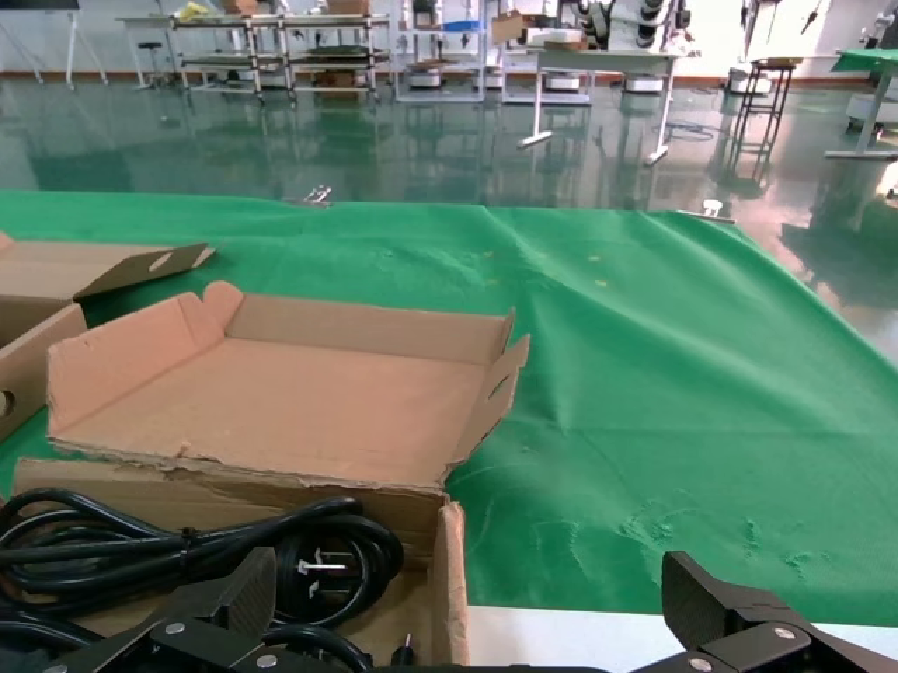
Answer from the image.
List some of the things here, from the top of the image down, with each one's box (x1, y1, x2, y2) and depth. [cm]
1. metal shelf cart: [393, 0, 488, 102]; 450.6 cm
2. open cardboard box: [491, 10, 525, 45]; 301.8 cm
3. white folding table: [518, 49, 679, 165]; 272.6 cm
4. wooden stool: [737, 57, 803, 137]; 316.0 cm
5. green tablecloth: [0, 192, 898, 624]; 39.2 cm
6. open cardboard box: [0, 233, 212, 440]; 52.6 cm
7. open cardboard box: [15, 283, 529, 665]; 34.9 cm
8. black power cable: [0, 489, 404, 670]; 25.2 cm
9. black power cable: [0, 610, 102, 653]; 22.7 cm

